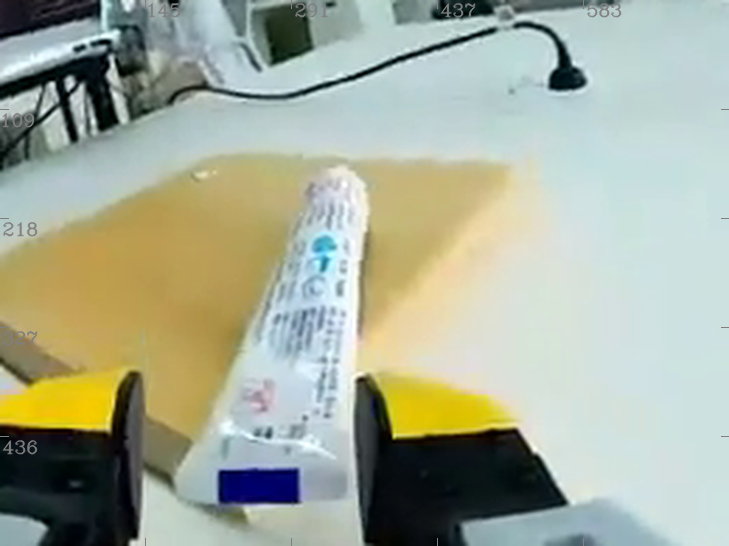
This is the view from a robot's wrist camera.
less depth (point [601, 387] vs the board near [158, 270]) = point [601, 387]
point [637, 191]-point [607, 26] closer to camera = point [637, 191]
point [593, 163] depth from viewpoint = 371 millimeters
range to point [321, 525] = 165 millimeters
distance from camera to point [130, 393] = 100 millimeters
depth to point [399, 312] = 210 millimeters
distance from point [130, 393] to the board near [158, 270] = 172 millimeters
